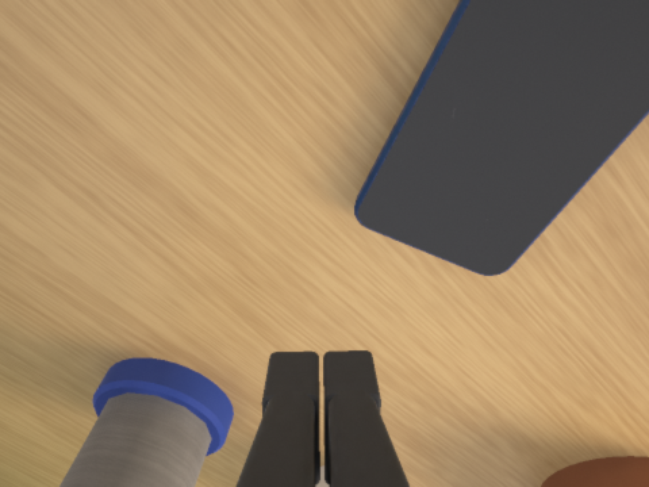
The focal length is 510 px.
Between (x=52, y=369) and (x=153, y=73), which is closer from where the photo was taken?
(x=153, y=73)

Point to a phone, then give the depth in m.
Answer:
[525,118], 0.176 m

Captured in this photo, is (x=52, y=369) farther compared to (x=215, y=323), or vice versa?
(x=52, y=369)

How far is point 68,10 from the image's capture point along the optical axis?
0.188 meters

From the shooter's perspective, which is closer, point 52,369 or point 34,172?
point 34,172

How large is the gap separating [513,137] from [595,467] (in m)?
0.237

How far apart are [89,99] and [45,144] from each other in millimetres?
37

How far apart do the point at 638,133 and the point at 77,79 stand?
0.213 m

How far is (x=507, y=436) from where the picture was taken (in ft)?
1.030

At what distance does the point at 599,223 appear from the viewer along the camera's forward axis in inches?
8.17

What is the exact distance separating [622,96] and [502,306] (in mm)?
112

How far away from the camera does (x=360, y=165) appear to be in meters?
0.209

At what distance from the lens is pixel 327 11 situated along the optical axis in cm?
17.3

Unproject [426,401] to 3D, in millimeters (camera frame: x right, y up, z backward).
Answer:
(61, -93, -305)

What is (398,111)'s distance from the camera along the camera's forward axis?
0.192 meters

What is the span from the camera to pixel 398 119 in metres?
0.190

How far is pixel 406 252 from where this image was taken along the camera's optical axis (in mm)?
234

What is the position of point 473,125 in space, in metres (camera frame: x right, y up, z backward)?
(0.053, 0.042, -0.181)
